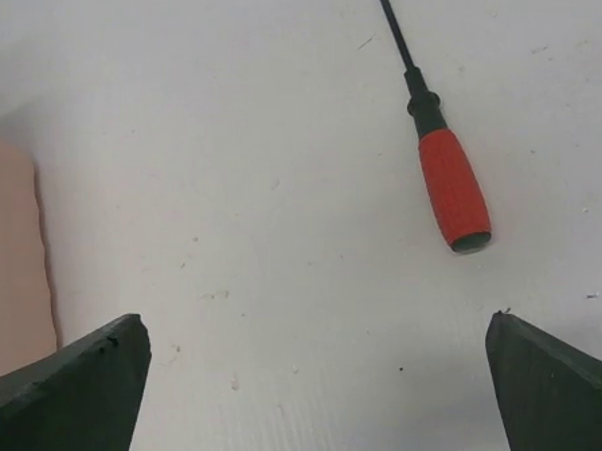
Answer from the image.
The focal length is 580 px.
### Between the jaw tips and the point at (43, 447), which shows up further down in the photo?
The point at (43, 447) is further down in the photo.

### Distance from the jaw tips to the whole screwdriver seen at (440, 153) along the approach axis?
About 12.3 cm along the axis.

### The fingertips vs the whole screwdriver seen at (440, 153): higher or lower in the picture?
In the picture, the fingertips appear lower than the whole screwdriver seen at (440, 153).

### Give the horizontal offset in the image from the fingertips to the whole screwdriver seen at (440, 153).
Around 5.3 cm to the right.

